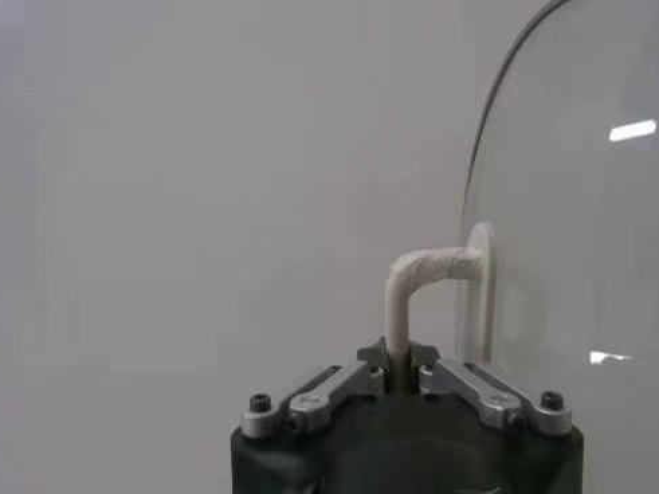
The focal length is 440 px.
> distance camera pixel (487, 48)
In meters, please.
around 0.556 m
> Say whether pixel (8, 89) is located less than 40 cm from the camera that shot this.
no
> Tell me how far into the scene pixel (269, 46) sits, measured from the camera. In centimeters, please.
around 64.9 cm
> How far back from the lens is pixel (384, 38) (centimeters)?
around 60.3 cm
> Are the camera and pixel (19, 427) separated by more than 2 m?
no
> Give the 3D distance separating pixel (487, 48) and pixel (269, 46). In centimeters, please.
around 30.8 cm
